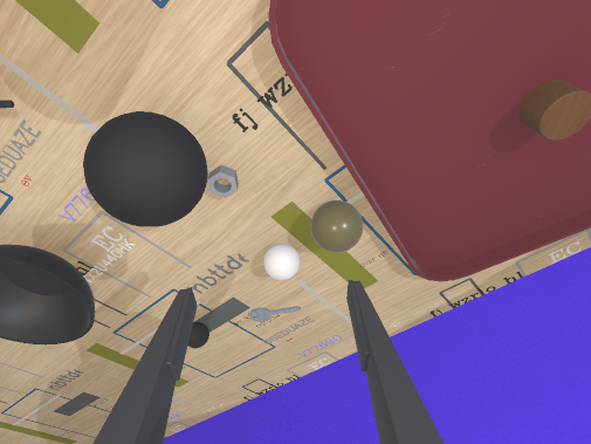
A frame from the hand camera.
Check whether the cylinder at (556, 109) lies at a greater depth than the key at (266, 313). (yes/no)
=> No.
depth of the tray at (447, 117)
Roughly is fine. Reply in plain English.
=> In camera coordinates, the tray at (447, 117) has a depth of 9 inches.
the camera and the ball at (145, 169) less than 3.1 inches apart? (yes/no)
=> No.
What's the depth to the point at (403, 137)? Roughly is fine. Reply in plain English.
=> The point at (403, 137) is at a depth of 9 inches.
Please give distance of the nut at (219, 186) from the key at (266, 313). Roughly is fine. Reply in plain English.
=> The actual distance between the nut at (219, 186) and the key at (266, 313) is close to 6 inches.
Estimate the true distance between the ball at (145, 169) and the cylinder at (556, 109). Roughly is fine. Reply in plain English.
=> The ball at (145, 169) and the cylinder at (556, 109) are 9 inches apart.
